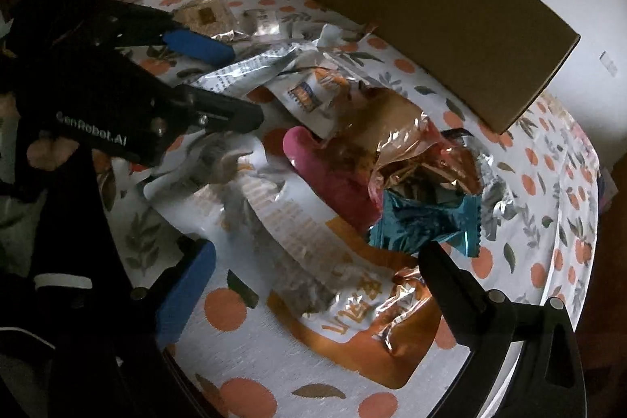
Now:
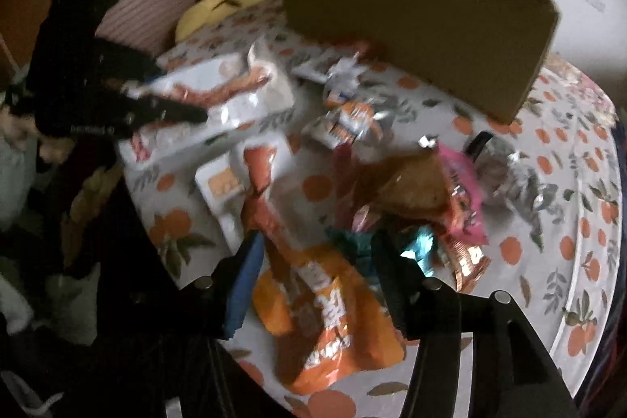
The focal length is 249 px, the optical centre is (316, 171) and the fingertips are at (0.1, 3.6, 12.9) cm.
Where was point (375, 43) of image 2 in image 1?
[381, 20]
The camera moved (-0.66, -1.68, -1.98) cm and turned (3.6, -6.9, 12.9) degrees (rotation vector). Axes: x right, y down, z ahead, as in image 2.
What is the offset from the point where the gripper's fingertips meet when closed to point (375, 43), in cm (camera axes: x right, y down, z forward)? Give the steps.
In image 1: (381, 20)
Lens distortion: too large to triangulate
Estimated depth ≈ 23.4 cm
Right of the camera ≈ 6.3 cm
Down from the camera ≈ -13.6 cm
From the fingertips = (right, down, depth) − fingertips = (6.3, -13.6, 23.4) − (0.1, 3.6, 12.9) = (6.2, -17.2, 10.5) cm
Between the fingers? no
